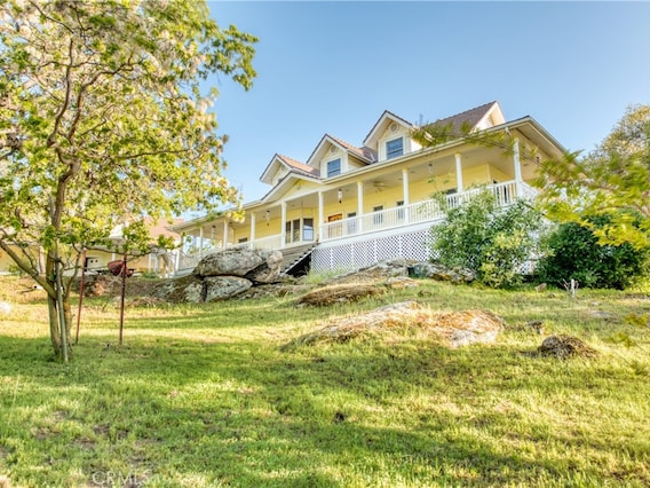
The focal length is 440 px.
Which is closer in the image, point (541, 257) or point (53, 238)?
point (53, 238)

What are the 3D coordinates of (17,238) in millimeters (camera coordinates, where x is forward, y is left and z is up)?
(6118, 4199, 70)

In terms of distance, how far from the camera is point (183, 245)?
6361 mm

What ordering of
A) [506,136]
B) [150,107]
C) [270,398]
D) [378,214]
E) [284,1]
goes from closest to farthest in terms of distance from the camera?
1. [506,136]
2. [270,398]
3. [150,107]
4. [284,1]
5. [378,214]

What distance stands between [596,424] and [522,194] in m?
11.2

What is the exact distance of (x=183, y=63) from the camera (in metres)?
5.81

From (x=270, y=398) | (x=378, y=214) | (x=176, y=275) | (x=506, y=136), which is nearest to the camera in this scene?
(x=506, y=136)

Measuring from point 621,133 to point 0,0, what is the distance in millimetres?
23920

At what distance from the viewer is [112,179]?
7593mm

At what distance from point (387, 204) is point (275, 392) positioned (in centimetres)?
1675

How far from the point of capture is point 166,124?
7002mm

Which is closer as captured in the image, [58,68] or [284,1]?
[58,68]

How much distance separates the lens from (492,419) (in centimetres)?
388

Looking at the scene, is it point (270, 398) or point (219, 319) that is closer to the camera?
point (270, 398)

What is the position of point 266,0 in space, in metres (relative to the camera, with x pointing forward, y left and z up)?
(9.14, 1.22, 5.06)

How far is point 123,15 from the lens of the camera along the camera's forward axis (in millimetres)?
5065

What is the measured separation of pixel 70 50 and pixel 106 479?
4.98 meters

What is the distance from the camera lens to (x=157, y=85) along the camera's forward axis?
6.27 meters

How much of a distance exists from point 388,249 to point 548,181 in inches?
541

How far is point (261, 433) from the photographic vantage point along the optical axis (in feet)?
12.4

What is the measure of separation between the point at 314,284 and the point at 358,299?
421 centimetres

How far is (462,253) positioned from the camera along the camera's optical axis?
40.4ft

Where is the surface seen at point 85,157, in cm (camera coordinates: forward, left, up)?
(612, 329, 119)
